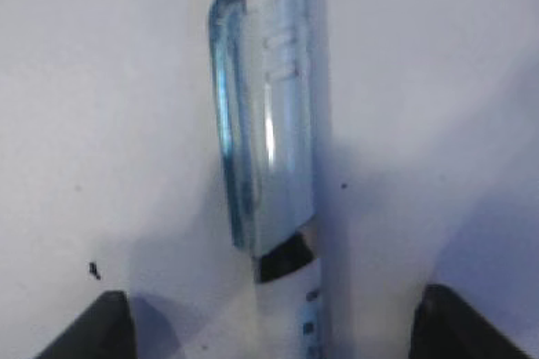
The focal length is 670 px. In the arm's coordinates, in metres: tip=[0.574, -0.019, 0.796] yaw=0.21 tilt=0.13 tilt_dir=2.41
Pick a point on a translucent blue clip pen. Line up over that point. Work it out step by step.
Translucent blue clip pen: at (276, 178)
Where the gripper would land: (269, 308)
Error right in the picture ≈ 0.001 m
Error up in the picture ≈ 0.025 m
Picture right, in the arm's axes = (cos(yaw), sin(yaw)) = (cos(0.21), sin(0.21)) = (0.978, 0.208)
Picture up, in the arm's axes = (-sin(yaw), cos(yaw)) = (-0.208, 0.978)
Move = error right * picture right + error up * picture up = 0.001 * (0.978, 0.208) + 0.025 * (-0.208, 0.978) = (-0.004, 0.025) m
Target = tip + move = (0.574, -0.019) + (-0.004, 0.025) = (0.570, 0.006) m
Distance to move = sqrt((-0.004)^2 + 0.025^2) = 0.025 m
Lined up to begin with (within 0.02 m)? 0.025 >= 0.02, so no
